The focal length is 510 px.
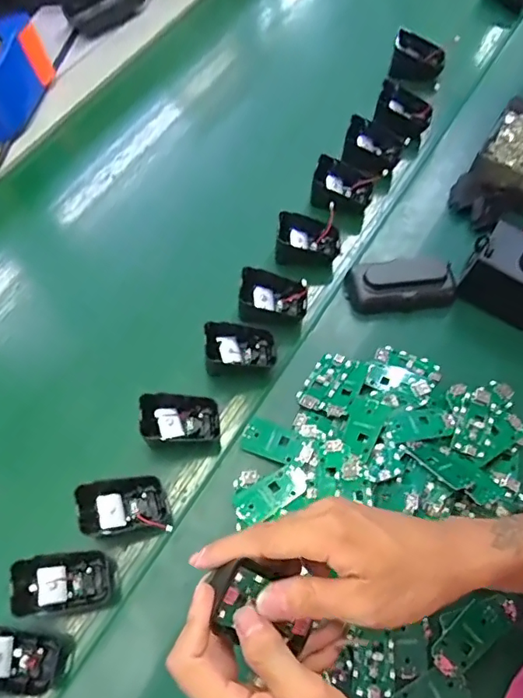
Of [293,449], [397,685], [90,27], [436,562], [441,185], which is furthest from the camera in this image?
[90,27]

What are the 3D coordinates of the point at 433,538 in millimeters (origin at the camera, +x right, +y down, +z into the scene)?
(98, 110, 273)

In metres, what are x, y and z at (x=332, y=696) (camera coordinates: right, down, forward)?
(0.036, 0.175, 0.227)

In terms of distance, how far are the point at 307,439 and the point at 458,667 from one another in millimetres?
214

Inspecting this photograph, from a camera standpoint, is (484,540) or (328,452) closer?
(484,540)

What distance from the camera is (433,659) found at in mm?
352

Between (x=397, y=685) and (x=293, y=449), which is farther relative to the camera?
(x=293, y=449)

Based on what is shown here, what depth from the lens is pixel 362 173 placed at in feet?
1.998

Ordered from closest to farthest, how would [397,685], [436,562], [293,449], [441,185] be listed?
1. [436,562]
2. [397,685]
3. [293,449]
4. [441,185]

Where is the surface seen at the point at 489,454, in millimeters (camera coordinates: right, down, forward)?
(199, 96, 429)

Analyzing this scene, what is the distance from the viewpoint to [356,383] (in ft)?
1.554

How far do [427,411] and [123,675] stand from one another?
0.334 metres

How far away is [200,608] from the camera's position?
24.9cm

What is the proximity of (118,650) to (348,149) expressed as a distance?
22.05 inches

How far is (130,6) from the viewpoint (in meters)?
0.793

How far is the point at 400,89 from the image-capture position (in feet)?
2.213

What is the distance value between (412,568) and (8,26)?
0.711 metres

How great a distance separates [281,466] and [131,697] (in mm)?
216

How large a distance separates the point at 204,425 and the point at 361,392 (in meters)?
0.148

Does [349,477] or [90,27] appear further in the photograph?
[90,27]

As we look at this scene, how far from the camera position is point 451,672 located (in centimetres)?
34.6

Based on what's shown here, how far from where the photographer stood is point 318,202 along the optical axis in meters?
0.599

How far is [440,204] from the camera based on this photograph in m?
0.629
